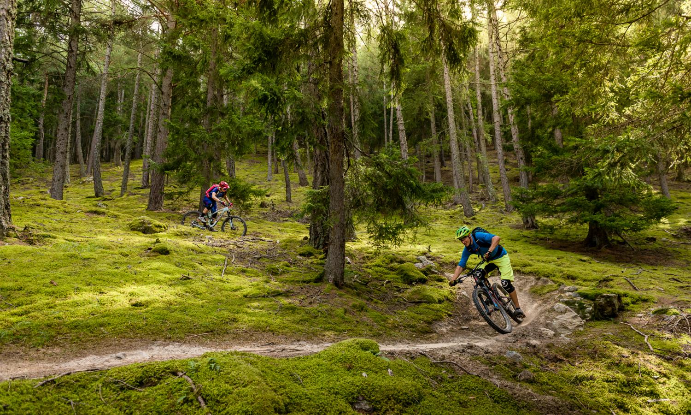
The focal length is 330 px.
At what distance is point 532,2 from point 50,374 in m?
15.2

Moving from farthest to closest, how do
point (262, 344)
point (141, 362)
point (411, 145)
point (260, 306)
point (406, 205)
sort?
point (411, 145), point (406, 205), point (260, 306), point (262, 344), point (141, 362)

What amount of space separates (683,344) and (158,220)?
15270mm

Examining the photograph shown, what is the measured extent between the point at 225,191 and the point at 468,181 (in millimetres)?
28206

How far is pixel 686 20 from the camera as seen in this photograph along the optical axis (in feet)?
20.2

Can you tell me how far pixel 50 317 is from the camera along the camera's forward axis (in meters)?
4.61

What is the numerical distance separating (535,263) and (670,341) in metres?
5.67

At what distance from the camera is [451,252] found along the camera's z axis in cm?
1312

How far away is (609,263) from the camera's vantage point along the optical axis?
11.1 metres

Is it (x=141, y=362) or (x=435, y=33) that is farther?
(x=435, y=33)

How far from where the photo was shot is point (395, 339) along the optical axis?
610cm

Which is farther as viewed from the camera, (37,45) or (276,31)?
(37,45)

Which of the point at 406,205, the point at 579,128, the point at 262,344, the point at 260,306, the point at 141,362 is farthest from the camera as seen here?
the point at 579,128

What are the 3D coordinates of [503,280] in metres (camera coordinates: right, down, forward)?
(3.32, 1.52, 6.96)

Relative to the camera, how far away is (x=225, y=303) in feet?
20.7

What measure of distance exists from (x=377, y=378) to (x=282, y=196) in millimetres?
21464

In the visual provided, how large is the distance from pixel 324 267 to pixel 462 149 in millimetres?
22905

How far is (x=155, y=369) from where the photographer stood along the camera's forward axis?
3197 mm

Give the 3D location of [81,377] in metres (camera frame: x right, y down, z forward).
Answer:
(-2.36, 1.52, 2.97)

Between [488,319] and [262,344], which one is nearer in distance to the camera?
[262,344]

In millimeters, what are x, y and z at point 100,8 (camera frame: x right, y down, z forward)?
(-19225, -15543, 26000)

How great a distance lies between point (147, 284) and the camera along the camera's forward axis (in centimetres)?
635

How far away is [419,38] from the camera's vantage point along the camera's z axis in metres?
7.92
